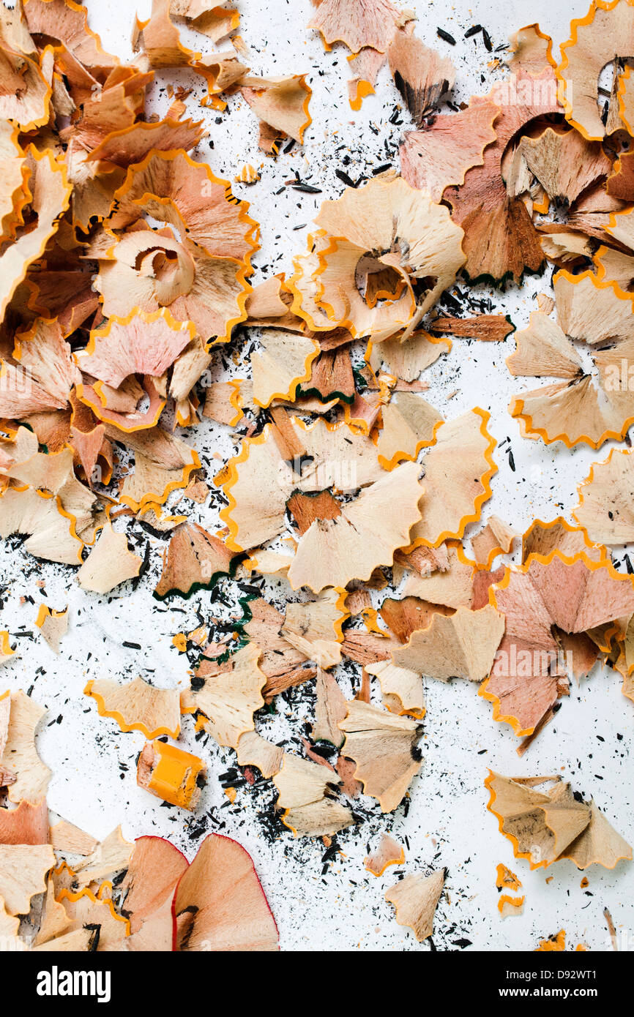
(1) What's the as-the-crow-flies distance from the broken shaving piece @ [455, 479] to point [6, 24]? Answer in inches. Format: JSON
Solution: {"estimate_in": 3}
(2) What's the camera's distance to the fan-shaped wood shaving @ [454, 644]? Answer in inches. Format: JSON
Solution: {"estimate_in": 5}
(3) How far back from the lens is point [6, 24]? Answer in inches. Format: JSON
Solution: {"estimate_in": 5}
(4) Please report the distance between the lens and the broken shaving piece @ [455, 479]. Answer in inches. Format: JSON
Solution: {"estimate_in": 5}
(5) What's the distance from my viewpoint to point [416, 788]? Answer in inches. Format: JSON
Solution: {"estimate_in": 5}
